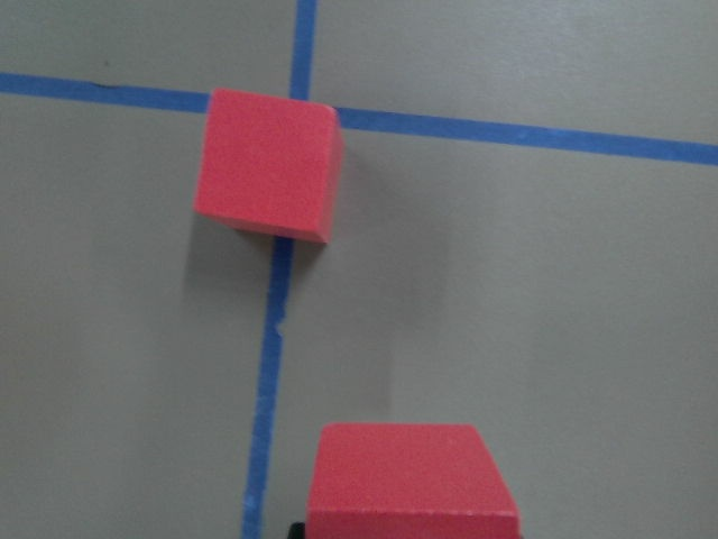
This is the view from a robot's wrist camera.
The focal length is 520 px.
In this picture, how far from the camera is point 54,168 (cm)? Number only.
25.7

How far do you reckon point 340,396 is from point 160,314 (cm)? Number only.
9.6

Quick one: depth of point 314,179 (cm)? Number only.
20.4

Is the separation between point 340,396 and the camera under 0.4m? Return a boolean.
True

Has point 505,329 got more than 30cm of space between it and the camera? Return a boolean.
False

